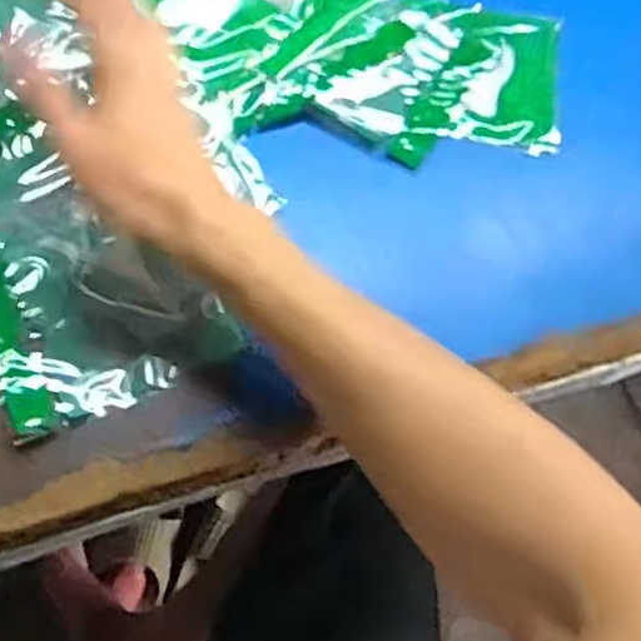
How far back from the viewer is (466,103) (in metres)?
0.536

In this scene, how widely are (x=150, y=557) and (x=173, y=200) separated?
0.786 meters

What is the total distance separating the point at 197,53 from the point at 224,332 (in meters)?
0.173

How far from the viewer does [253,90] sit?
508 millimetres

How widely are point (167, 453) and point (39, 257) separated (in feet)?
0.425

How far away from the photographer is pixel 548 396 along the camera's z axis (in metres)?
0.499

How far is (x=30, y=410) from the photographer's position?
1.376ft

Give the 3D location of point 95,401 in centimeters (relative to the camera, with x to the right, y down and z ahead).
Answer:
(-11.9, 4.2, 43.2)

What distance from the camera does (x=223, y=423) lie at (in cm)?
44.1

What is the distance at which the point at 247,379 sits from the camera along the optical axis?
444mm

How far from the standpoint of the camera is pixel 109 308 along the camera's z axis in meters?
0.456

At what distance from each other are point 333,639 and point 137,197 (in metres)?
0.395

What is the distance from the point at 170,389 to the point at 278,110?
0.188 metres

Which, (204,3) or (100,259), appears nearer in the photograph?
(100,259)

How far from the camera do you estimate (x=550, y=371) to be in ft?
1.601

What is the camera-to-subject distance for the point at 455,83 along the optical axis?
53.8 cm

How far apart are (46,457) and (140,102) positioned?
0.191m

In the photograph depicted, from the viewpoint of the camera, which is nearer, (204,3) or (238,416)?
(238,416)

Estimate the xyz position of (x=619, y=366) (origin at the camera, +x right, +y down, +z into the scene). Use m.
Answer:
(0.165, 0.025, 0.505)

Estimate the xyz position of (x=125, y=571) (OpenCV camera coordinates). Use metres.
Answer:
(-0.250, 0.317, 1.057)
